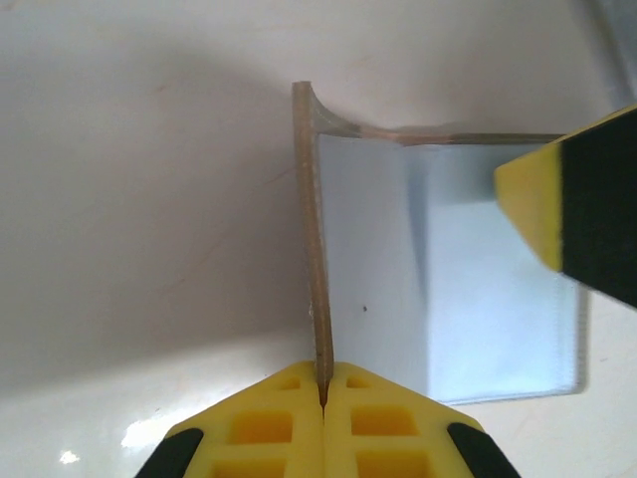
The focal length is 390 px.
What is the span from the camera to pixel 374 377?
8.1 centimetres

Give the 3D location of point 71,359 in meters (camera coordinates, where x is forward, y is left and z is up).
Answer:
(0.117, 0.075, -0.037)

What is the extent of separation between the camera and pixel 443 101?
149 millimetres

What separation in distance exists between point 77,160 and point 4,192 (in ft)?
0.068

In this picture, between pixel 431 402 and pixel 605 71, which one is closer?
pixel 431 402

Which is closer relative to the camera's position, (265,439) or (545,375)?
(265,439)

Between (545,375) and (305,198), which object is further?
(545,375)

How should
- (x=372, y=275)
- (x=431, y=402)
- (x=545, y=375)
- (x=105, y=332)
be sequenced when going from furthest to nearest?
1. (x=545, y=375)
2. (x=372, y=275)
3. (x=105, y=332)
4. (x=431, y=402)

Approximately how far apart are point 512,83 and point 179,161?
133 mm

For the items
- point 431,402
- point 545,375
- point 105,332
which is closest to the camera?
point 431,402

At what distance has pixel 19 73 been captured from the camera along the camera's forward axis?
4.28 inches

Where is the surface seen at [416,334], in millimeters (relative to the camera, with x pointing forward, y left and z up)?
(148, -37, -36)

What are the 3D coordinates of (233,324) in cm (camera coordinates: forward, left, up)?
(13.0, 2.8, -2.9)

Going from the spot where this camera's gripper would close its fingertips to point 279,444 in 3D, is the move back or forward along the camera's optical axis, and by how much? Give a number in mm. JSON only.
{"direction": "back", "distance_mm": 35}

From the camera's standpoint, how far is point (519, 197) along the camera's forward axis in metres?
0.121

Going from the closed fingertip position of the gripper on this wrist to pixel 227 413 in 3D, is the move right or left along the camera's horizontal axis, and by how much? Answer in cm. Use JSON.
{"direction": "left", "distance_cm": 1.7}

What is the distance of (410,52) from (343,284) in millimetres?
89

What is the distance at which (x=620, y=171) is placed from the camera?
8.9cm

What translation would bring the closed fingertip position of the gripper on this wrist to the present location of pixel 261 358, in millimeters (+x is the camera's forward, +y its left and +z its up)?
(40, 21, -6)

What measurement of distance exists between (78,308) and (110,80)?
0.226ft

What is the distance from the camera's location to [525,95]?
0.526ft

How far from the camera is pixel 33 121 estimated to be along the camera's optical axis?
0.362ft

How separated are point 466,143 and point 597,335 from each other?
0.113 metres

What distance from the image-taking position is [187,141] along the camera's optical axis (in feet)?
0.403

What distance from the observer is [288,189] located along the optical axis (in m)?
0.134

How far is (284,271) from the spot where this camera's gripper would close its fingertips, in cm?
4.9

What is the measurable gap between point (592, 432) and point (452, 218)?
0.132 meters
